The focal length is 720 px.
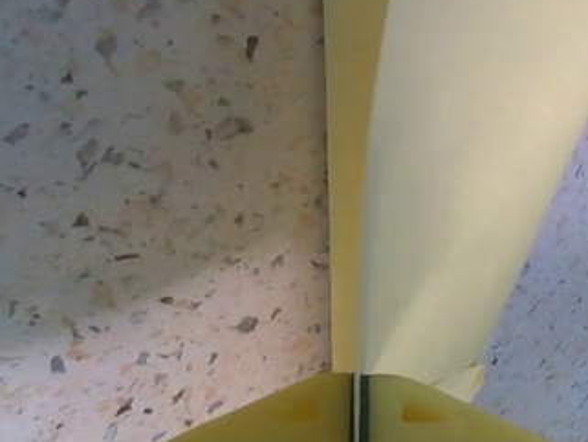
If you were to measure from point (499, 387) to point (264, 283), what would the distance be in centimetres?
8.8

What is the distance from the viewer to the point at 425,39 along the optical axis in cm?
11.1

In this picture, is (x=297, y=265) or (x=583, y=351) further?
(x=583, y=351)

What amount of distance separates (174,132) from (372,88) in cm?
3.2

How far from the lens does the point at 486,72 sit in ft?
0.398

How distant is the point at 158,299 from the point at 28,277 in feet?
0.066

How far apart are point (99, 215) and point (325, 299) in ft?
0.156

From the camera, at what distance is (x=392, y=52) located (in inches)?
4.29

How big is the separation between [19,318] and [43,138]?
0.085ft

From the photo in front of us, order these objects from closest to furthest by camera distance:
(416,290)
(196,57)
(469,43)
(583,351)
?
(196,57)
(469,43)
(416,290)
(583,351)

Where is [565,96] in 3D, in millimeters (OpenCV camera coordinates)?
(54, -25, 137)

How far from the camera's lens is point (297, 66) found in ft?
0.342

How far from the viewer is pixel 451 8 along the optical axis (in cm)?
11.1

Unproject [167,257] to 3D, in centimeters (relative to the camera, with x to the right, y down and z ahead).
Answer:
(-1.8, 0.5, 10.8)

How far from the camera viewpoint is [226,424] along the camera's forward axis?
0.253ft

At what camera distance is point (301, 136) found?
111mm

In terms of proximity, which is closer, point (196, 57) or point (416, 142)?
point (196, 57)

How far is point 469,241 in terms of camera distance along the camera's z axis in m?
0.141

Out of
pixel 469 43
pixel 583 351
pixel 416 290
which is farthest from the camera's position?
pixel 583 351

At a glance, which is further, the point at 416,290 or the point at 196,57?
the point at 416,290

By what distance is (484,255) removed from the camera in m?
0.146

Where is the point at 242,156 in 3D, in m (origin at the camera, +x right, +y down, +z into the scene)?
(-0.007, -0.010, 0.107)
